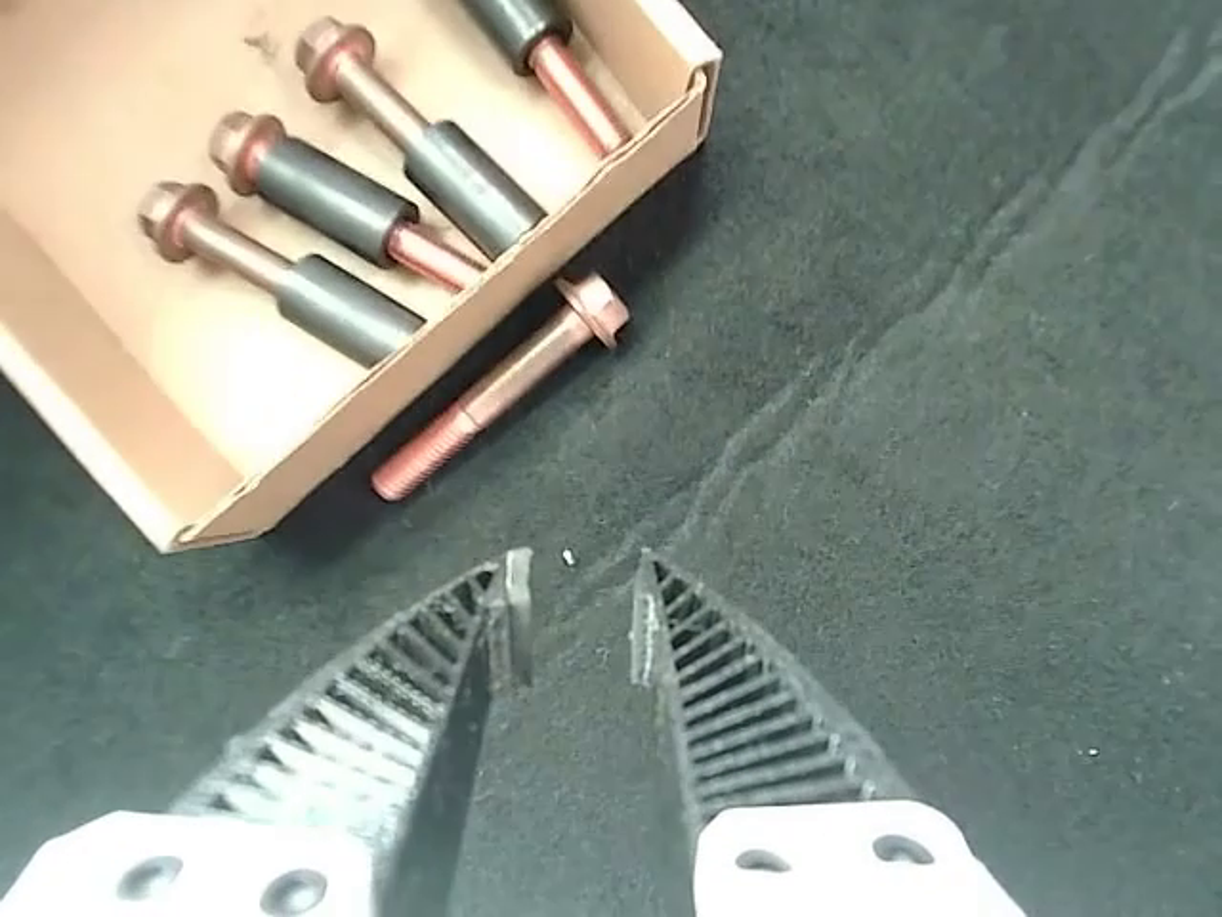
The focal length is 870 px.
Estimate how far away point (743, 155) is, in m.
0.185
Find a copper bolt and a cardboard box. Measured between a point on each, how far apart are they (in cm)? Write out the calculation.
Copper bolt: at (501, 388), depth ≈ 18.7 cm
Cardboard box: at (102, 348), depth ≈ 18.9 cm
Difference across the image ≈ 8.7 cm
Depth difference = 18.9 - 18.7 = 0.2 cm
Distance = √(difference across the image² + depth difference²) = √(8.7² + 0.2²) = 8.7 cm
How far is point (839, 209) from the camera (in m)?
0.184
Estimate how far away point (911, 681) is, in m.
0.186
